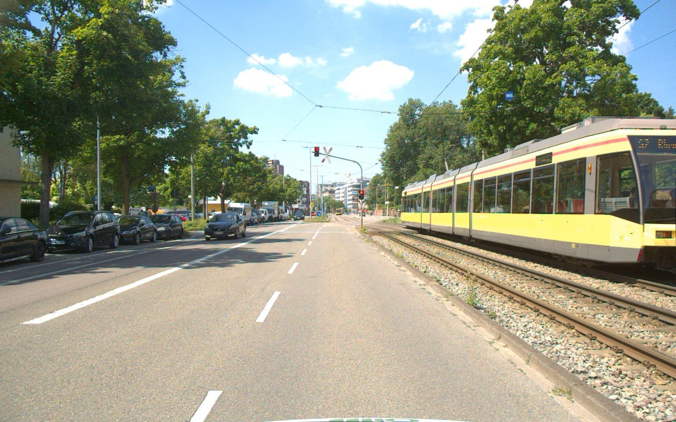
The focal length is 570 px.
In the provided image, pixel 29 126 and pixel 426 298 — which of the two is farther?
pixel 29 126

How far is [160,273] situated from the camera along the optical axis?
1378 cm

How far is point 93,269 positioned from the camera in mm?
15382

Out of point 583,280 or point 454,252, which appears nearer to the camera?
point 583,280

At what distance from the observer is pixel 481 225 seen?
22.2m

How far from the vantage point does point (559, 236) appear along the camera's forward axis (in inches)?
574

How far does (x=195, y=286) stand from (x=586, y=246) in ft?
28.6

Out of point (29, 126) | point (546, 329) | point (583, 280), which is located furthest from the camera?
point (29, 126)

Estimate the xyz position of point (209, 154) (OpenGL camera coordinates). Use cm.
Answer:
(-1289, 490, -5476)

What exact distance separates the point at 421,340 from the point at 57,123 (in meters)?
23.6

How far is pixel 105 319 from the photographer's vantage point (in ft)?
26.1

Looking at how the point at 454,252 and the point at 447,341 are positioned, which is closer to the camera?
the point at 447,341

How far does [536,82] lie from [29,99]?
1046 inches

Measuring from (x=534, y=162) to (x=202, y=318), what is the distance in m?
11.8

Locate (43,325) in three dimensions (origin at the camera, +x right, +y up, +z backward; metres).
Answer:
(-3.95, -1.48, -7.48)

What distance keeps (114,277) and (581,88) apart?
1169 inches

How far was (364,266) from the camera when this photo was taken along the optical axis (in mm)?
15847

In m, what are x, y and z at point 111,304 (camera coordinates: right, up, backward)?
(-3.79, -1.51, -9.29)

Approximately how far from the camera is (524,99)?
114 ft

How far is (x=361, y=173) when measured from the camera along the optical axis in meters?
45.9

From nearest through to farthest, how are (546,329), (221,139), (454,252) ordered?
(546,329), (454,252), (221,139)

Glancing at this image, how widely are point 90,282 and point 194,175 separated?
141ft

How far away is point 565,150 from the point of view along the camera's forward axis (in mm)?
14392
